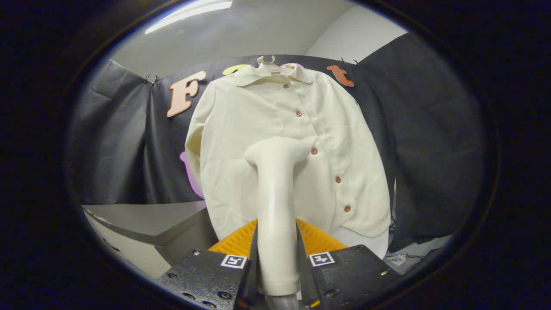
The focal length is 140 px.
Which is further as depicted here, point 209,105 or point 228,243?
point 209,105

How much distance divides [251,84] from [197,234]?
37.3 centimetres

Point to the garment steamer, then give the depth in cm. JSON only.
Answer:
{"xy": [275, 206], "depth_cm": 12.2}

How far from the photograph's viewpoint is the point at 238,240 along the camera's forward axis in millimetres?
95

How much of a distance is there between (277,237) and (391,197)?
1.019m

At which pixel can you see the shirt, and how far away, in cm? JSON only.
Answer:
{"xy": [258, 124], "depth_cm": 26.9}

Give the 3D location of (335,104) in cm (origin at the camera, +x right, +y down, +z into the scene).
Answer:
(14.8, -16.9, 32.1)

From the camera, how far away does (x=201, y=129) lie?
0.247 metres

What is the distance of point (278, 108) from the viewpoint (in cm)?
28.8

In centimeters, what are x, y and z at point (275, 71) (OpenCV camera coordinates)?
(-0.9, -30.6, 34.2)

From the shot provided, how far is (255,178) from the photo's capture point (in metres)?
0.238

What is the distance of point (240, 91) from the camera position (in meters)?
0.289

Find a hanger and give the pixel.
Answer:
(266, 60)

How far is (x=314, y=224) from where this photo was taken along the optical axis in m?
0.227

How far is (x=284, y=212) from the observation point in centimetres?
11.9

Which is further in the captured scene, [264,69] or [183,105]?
[183,105]

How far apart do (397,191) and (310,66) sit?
1.217m

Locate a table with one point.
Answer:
(146,219)

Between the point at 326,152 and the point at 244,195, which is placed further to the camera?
the point at 326,152

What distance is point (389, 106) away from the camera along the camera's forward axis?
0.751 meters

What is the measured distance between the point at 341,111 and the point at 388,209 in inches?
11.89
